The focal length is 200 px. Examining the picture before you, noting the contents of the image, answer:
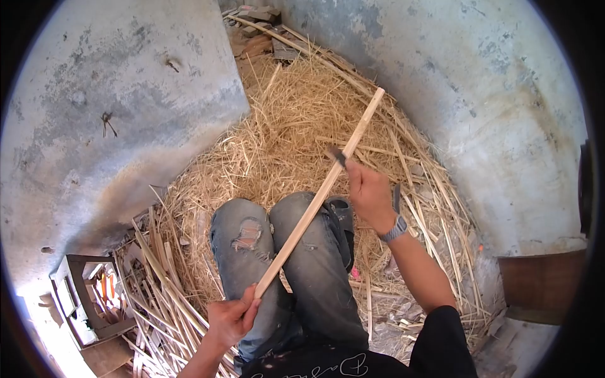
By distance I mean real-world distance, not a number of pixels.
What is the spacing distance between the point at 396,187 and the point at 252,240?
0.703m

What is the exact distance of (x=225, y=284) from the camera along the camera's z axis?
32.9 cm

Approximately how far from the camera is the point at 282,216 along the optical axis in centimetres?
34.4

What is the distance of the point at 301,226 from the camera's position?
1.067 feet

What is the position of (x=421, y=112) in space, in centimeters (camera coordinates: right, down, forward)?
(63.9, -39.3, 78.2)

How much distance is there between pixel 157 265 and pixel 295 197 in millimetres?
811

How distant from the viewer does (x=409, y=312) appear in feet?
2.252

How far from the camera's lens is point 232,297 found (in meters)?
0.326

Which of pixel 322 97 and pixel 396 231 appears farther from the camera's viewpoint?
pixel 322 97

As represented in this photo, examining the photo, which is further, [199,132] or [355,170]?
[199,132]

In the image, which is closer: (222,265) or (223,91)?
(222,265)

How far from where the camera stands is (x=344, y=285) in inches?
14.05

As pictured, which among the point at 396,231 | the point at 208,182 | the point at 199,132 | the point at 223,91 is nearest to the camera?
the point at 396,231

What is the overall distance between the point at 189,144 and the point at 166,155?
111 mm

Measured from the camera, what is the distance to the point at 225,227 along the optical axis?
12.37 inches

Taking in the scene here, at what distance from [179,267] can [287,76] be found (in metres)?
1.067

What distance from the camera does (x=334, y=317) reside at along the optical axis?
335mm

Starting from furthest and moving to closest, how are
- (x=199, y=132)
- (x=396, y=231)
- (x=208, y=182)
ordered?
(x=208, y=182) → (x=199, y=132) → (x=396, y=231)

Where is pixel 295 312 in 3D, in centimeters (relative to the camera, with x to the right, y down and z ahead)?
(-0.2, 32.0, 43.6)

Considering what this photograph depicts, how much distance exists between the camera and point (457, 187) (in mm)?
819

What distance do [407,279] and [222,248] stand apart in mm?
358

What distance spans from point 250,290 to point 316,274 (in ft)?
0.407

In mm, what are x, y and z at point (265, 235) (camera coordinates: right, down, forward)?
(-54, 83, 336)
